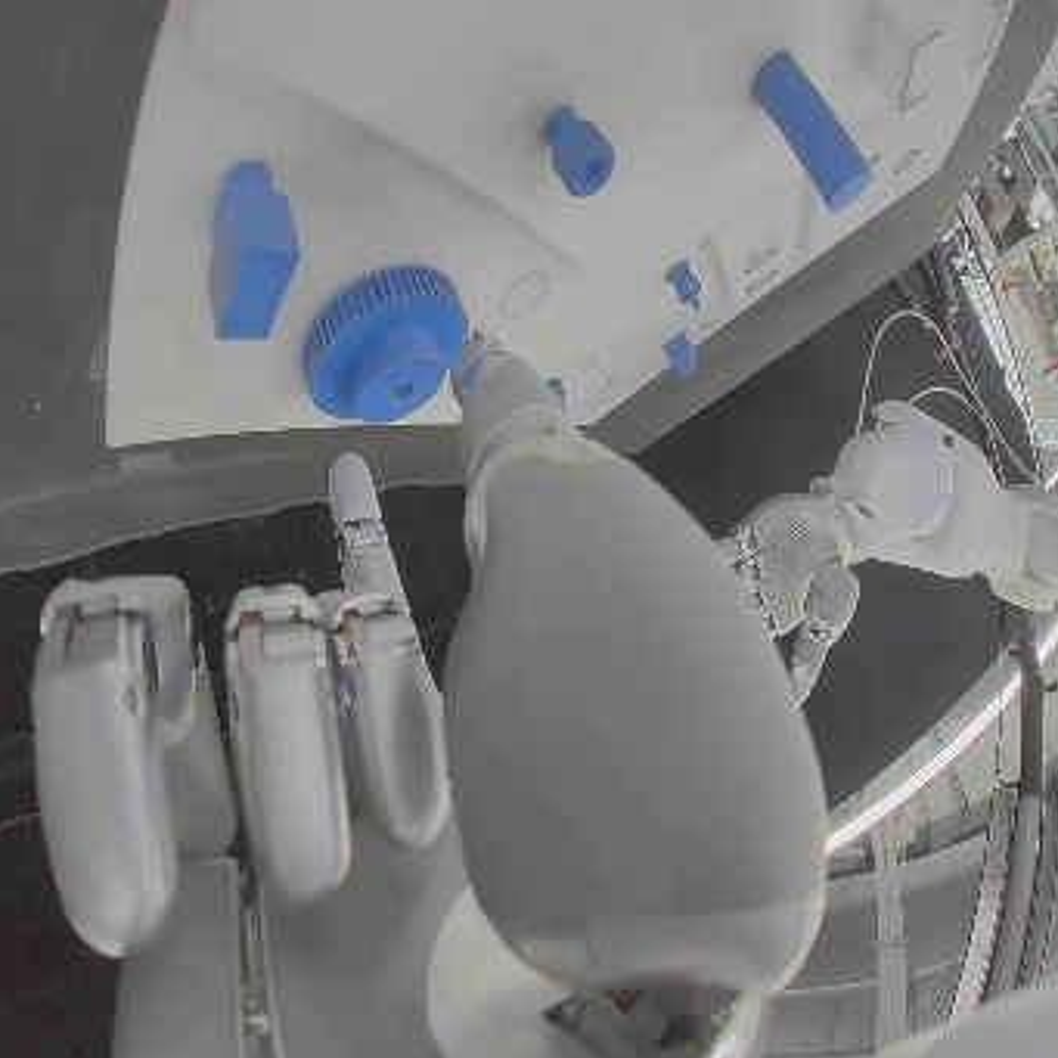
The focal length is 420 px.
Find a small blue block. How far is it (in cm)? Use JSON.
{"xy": [252, 249], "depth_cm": 6.6}
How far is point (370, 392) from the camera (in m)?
0.138
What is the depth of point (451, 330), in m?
0.142
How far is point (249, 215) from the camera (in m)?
0.067
